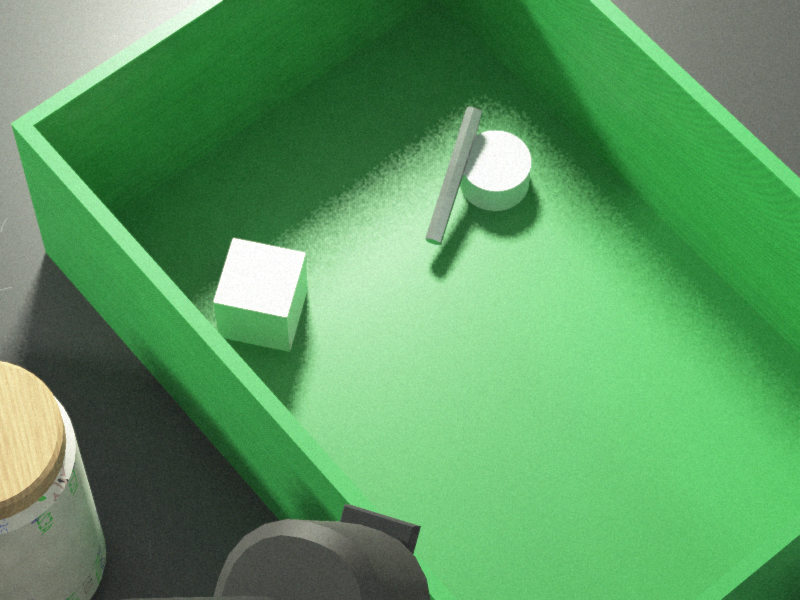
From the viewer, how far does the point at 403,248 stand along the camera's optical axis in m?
1.178

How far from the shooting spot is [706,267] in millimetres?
1173

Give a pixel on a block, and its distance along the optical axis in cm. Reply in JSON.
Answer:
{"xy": [261, 294], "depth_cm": 112.4}

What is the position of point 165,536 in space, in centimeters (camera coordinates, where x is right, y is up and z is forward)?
(-11.2, -11.3, 110.6)

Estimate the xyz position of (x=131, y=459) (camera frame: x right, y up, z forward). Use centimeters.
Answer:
(-13.0, -7.7, 112.5)

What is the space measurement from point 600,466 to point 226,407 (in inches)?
7.41

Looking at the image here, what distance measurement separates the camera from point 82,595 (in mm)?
1072

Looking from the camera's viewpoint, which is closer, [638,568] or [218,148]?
[638,568]

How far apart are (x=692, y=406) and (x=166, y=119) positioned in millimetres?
296

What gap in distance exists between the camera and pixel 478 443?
44.34 inches

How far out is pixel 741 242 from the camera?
1.130 meters

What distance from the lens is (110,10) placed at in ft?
4.106

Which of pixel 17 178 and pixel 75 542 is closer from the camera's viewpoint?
pixel 75 542

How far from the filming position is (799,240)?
3.545 feet

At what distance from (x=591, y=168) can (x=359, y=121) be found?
12.4 centimetres

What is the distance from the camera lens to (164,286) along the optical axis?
1.034 meters

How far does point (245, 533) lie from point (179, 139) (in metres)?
0.208

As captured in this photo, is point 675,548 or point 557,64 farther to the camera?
point 557,64
